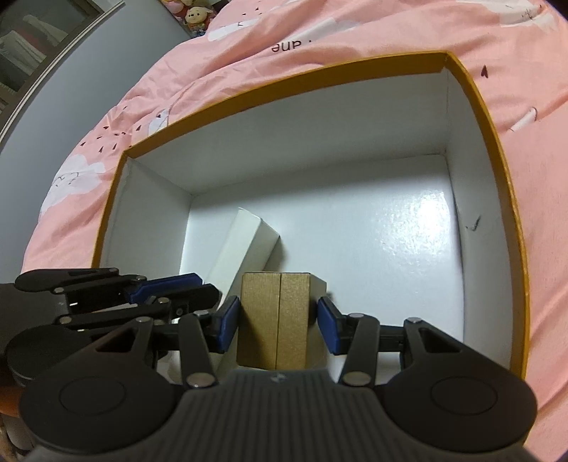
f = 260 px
The real-world distance between the spot at (296, 58) and the small gold box located at (275, 320) is approximately 32.0 cm.
Along the camera's viewing axis, the small gold box located at (275, 320) is 13.3 cm out.
The distance between the camera and the spot at (137, 411) comes out to 4.0 cm.
Seen from the camera, the spot at (198, 28) lies at a depth of 135.9 cm.
The distance of the spot at (198, 28) from the spot at (234, 317) is about 202.6 cm.
The spot at (234, 317) appears at a camera distance of 12.6 cm.
The z-distance from the camera to the spot at (279, 189) is 26.1 cm.
